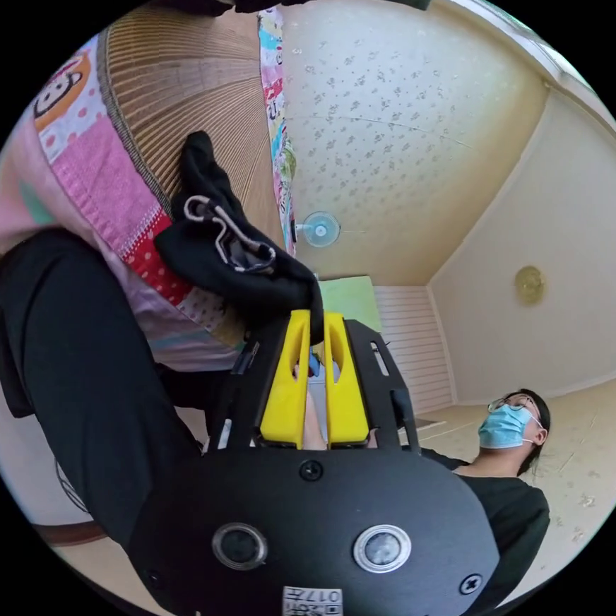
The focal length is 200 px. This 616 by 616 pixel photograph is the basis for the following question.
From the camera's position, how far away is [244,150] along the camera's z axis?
0.436 meters

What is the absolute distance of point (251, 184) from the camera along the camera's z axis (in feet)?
1.723

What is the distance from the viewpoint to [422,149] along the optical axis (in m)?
1.287

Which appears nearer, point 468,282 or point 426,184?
point 426,184

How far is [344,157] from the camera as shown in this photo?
1.445 m

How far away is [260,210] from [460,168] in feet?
7.084

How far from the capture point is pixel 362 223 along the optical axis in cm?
216.8

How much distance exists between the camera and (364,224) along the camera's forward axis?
2178 millimetres

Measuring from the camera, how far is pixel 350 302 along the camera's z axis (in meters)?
2.878

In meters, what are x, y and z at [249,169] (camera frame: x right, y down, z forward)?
(-0.178, -0.408, 0.499)

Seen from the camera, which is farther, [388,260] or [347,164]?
[388,260]

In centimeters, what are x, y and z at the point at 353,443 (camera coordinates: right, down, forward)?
(1.5, 4.6, 5.8)

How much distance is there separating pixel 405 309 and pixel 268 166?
3210mm

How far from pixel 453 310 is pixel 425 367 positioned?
1071mm

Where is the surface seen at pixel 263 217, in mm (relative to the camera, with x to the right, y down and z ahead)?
(-176, -345, 716)

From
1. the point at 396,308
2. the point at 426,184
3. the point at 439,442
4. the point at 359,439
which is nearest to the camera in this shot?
the point at 359,439

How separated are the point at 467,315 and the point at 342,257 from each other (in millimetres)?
2110

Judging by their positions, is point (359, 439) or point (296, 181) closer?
point (359, 439)

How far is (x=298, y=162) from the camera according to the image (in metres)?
1.482

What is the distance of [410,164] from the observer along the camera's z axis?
57.35 inches

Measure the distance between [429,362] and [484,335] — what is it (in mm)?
1059

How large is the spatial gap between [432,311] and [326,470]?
12.939ft

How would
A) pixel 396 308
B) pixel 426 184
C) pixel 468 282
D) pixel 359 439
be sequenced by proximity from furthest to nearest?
pixel 396 308 → pixel 468 282 → pixel 426 184 → pixel 359 439
